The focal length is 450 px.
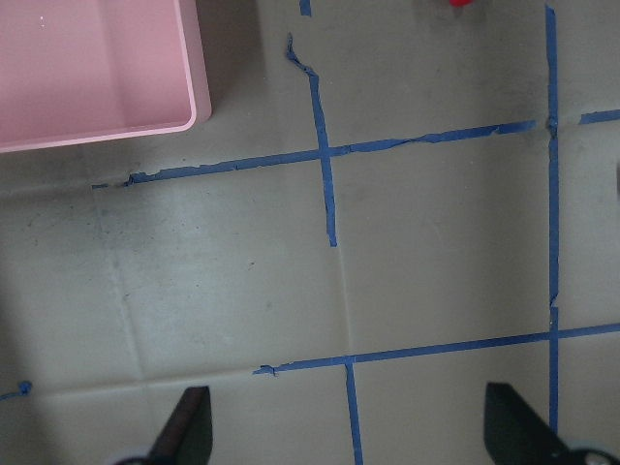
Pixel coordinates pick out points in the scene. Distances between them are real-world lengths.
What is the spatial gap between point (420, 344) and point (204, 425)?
41.8 centimetres

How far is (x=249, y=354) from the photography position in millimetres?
524

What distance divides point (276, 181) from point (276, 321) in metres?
0.16

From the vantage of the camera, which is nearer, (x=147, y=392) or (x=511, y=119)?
(x=511, y=119)

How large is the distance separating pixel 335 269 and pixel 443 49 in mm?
252

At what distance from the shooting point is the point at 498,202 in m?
0.48

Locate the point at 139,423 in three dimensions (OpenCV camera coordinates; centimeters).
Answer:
(-21.0, 23.2, 54.6)

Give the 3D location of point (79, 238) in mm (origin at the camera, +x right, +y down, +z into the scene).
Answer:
(-254, 7, 493)

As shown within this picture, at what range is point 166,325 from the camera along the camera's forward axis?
51.6 cm

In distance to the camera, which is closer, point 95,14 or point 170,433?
point 170,433

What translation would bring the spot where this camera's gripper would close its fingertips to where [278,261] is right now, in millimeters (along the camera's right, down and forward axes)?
(-49, -26, 338)

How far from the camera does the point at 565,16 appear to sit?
43.9 centimetres

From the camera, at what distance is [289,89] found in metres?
0.46

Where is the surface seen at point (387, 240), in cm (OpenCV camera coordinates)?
(8.3, 0.9, 49.2)

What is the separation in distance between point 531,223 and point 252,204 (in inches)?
11.87

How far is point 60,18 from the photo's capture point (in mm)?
437

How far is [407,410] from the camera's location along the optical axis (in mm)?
540

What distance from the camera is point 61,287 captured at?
0.51 meters

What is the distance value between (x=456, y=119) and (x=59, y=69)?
0.40 metres

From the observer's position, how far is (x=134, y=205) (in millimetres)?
484

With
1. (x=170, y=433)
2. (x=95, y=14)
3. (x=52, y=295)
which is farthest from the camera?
(x=52, y=295)

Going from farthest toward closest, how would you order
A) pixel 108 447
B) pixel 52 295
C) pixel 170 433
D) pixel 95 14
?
pixel 108 447 → pixel 52 295 → pixel 95 14 → pixel 170 433

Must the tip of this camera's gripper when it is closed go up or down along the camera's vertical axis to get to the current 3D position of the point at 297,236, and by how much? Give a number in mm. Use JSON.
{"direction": "up", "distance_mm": 53}

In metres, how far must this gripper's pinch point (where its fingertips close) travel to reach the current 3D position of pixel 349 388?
0.40

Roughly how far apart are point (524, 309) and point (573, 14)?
0.31m

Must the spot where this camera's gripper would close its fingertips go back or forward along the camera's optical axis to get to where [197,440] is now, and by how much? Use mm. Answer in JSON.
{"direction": "back", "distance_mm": 30}

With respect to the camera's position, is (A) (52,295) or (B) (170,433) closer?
(B) (170,433)
